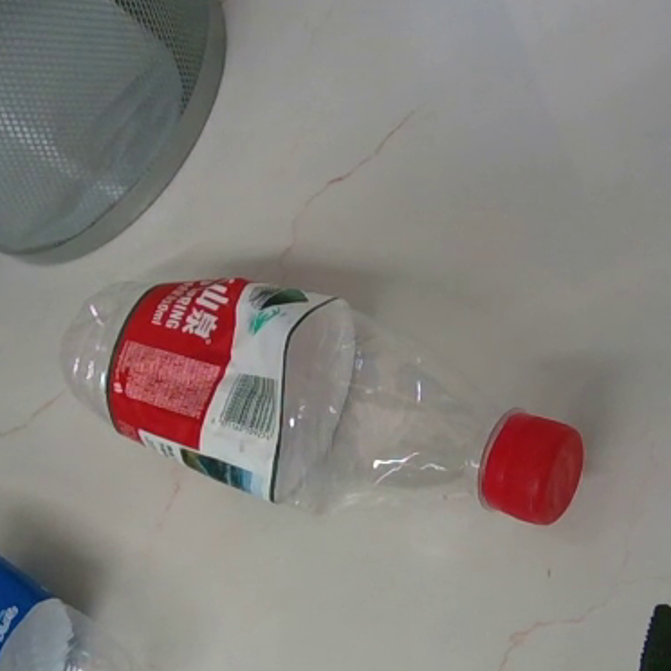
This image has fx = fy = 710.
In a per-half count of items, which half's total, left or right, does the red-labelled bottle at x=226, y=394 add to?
Left
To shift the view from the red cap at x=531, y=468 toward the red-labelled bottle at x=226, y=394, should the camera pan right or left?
Left
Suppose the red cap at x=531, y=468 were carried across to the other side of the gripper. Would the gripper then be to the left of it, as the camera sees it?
No
